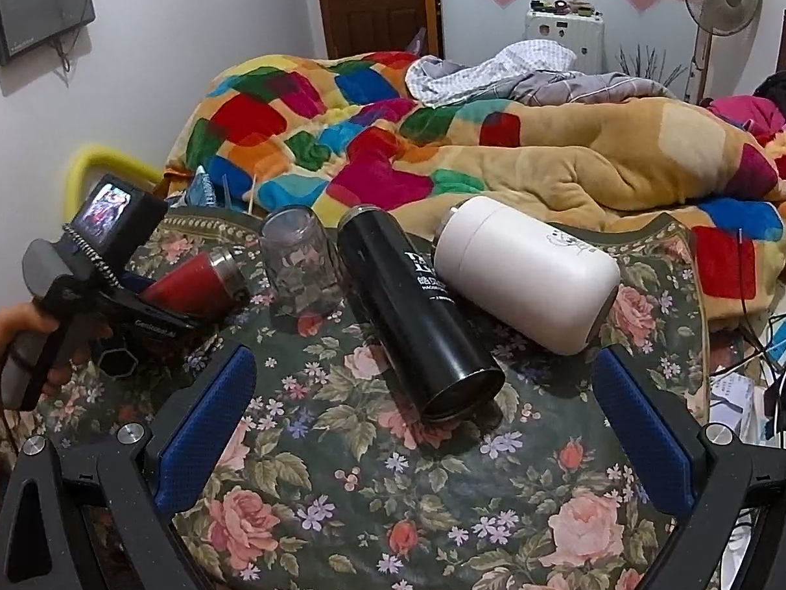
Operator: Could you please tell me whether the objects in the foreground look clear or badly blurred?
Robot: The objects in the foreground look reasonably clear.
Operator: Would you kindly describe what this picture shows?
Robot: Several bottles and a clear jar lie on a dark floral cloth between blue-padded gripper jaws, with a hand holding another device on the left and a bed with a multicoloured blanket behind.
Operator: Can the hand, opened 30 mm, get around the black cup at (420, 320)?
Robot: No.
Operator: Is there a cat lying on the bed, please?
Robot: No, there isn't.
